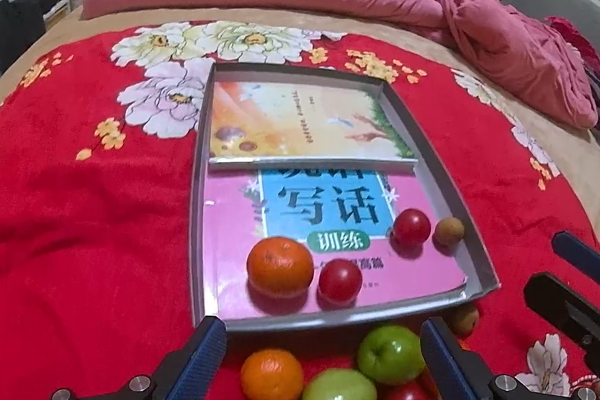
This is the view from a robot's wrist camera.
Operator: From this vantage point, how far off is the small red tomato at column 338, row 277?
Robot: 7.6 in
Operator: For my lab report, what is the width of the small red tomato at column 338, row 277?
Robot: 1.1 in
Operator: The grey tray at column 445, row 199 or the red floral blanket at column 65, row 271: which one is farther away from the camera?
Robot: the grey tray
